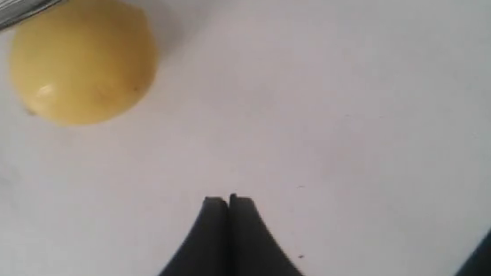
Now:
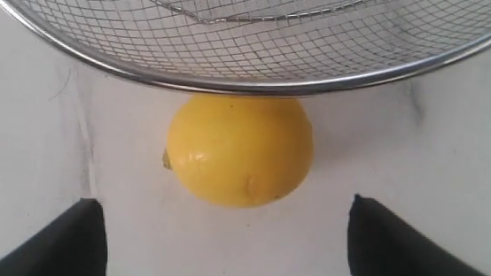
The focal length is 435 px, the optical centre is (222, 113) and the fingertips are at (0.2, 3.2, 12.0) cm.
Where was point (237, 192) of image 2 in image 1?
[98, 102]
